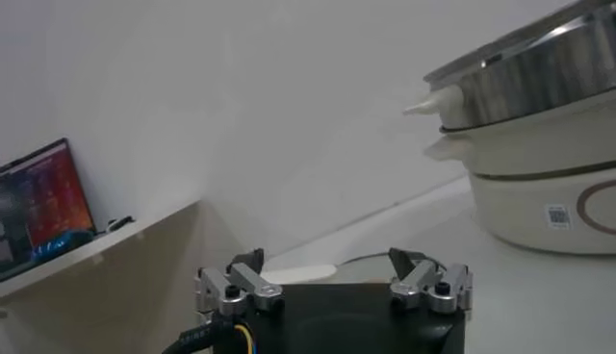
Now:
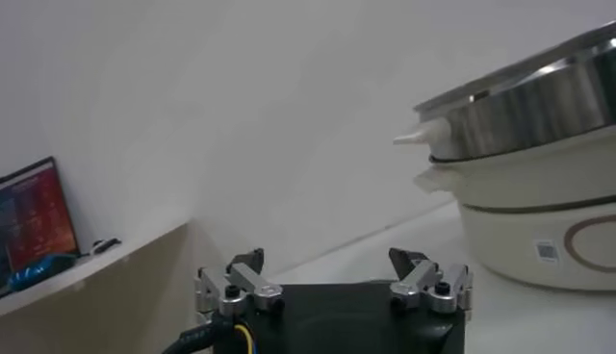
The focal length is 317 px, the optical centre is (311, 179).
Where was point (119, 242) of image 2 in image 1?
[133, 221]
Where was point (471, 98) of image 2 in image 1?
[482, 64]
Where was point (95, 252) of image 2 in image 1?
[111, 230]
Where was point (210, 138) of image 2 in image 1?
[218, 116]
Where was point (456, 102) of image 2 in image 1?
[468, 68]
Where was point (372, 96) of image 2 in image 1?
[381, 72]
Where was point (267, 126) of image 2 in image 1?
[275, 104]
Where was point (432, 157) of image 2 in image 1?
[443, 127]
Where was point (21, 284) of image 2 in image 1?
[44, 257]
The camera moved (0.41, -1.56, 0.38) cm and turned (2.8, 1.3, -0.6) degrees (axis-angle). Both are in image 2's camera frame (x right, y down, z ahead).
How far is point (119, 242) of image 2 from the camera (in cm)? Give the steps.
In image 1: (133, 221)
Lens distortion: small
With the camera's turn undone = (133, 221) rotated by (-2.8, -1.3, 0.6) degrees = (121, 236)
Parallax in y = 236 − 242 = -6 px, too small to triangulate
Depth ≈ 64.7 cm
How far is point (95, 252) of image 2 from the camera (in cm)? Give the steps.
In image 1: (111, 230)
Lens distortion: small
With the camera's turn undone = (111, 230) rotated by (-2.8, -1.3, 0.6) degrees = (98, 245)
Parallax in y = 245 − 252 = -7 px, too small to triangulate
Depth ≈ 59.8 cm
